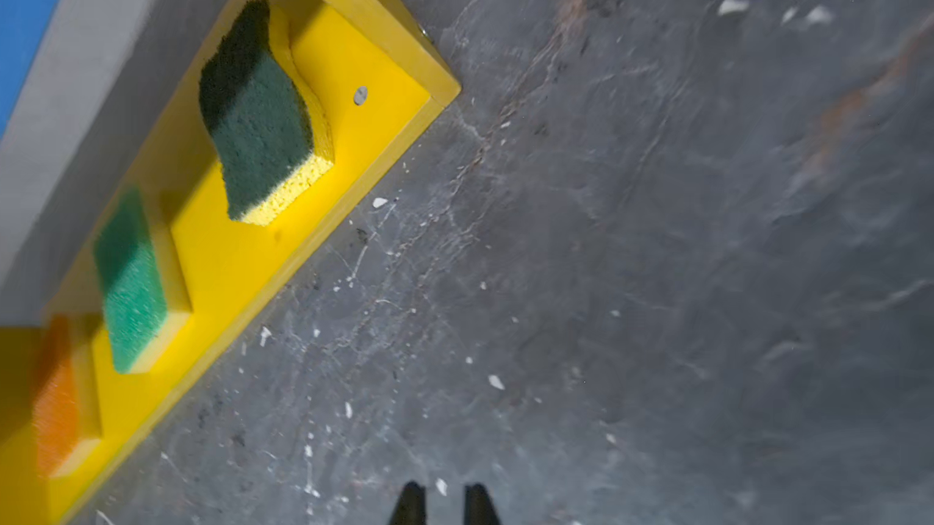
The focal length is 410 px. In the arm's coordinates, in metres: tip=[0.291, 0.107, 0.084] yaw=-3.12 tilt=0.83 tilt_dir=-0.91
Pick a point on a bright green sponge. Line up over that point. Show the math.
Bright green sponge: pixel (142, 285)
Where the gripper would land: (438, 501)
Offset right in the picture ≈ -0.264 m
Offset up in the picture ≈ 0.070 m
Picture right, in the arm's axes = (cos(yaw), sin(yaw)) = (cos(-3.12), sin(-3.12)) = (-1.000, -0.022)
Picture up, in the arm's axes = (-sin(yaw), cos(yaw)) = (0.022, -1.000)
Move = offset right · picture right + offset up · picture up = -0.264 · (-1.000, -0.022) + 0.070 · (0.022, -1.000) = (0.266, -0.064) m
Target = tip + move = (0.291, 0.107) + (0.266, -0.064) = (0.557, 0.043) m
Length of the move = √(0.266² + (-0.064)²) = 0.274 m
Lined up before the move (within 0.02 m)? 0.274 ≥ 0.02, so no
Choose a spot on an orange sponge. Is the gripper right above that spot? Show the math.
Orange sponge: pixel (64, 414)
Where the gripper would land: (438, 501)
Offset right in the picture ≈ -0.390 m
Offset up in the picture ≈ -0.021 m, after correcting for the viewing angle (in raw pixels, the point is above the landing spot)
Picture right, in the arm's axes = (cos(yaw), sin(yaw)) = (cos(-3.12), sin(-3.12)) = (-1.000, -0.022)
Picture up, in the arm's axes = (-sin(yaw), cos(yaw)) = (0.022, -1.000)
Move = offset right · picture right + offset up · picture up = -0.390 · (-1.000, -0.022) + (-0.021) · (0.022, -1.000) = (0.390, 0.030) m
Target = tip + move = (0.291, 0.107) + (0.390, 0.030) = (0.681, 0.137) m
Length of the move = √(0.390² + 0.030²) = 0.391 m
Lined up (within 0.02 m)? 0.391 ≥ 0.02, so no
